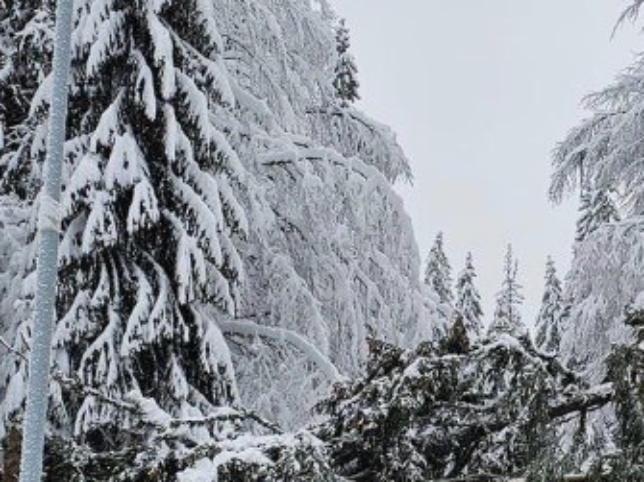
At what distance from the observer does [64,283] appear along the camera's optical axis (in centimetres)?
1522

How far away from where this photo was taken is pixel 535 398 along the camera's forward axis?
13800 mm

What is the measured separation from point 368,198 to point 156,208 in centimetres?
418

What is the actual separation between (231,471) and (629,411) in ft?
14.1

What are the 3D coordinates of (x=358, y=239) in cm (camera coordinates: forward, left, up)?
(1865, -55, 2)

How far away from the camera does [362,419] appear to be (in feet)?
44.6

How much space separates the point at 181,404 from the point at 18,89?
207 inches

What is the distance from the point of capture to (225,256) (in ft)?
50.9

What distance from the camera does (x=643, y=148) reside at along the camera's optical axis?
24.8 meters

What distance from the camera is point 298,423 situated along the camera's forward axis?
17525mm

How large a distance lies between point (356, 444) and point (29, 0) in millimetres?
7483

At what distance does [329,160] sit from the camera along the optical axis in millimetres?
17717

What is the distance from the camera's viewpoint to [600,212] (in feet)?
132

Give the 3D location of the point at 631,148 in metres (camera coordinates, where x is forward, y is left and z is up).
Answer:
(24.78, -5.90, 1.79)

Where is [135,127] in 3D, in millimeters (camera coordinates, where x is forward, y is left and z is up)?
(15664, 2016, 1252)

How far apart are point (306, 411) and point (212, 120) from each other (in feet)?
13.3

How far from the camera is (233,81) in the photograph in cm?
1684

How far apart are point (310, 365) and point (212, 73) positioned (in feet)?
13.0
